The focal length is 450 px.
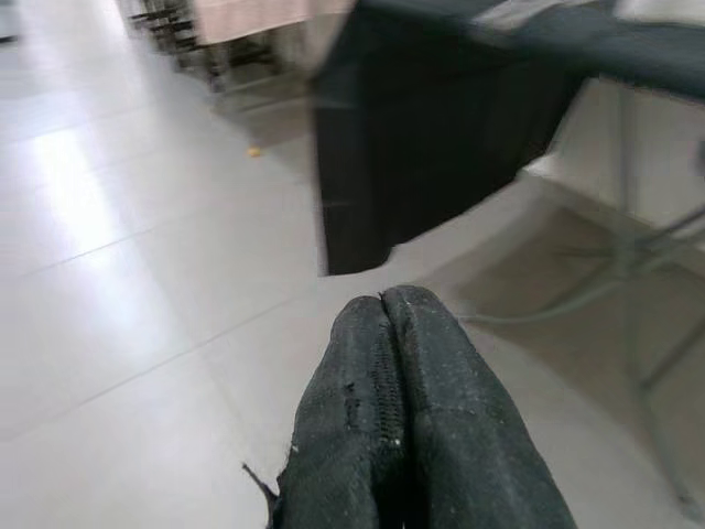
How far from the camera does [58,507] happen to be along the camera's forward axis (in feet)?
2.71

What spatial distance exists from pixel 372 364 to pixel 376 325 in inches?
0.42

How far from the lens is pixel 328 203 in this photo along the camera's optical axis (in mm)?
896

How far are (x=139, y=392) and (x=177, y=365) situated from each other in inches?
3.82

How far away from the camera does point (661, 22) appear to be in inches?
18.92

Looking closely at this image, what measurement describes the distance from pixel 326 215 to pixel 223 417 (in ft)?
1.55

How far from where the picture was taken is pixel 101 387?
997 millimetres

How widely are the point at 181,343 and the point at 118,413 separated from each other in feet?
0.67

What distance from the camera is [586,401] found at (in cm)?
93.5

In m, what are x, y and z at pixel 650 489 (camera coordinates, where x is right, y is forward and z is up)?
(0.545, 0.827, -0.419)

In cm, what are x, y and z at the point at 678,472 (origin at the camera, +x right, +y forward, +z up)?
(60.6, 84.2, -39.3)

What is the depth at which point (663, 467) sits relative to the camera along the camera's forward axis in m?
0.85

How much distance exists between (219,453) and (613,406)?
2.645 feet

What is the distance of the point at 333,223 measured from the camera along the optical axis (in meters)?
0.93

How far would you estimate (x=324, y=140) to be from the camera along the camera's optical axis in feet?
2.65

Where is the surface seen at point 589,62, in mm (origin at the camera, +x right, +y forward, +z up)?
(233, 444, 201)

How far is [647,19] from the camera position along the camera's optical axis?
49.0 centimetres

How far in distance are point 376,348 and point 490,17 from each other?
0.56m
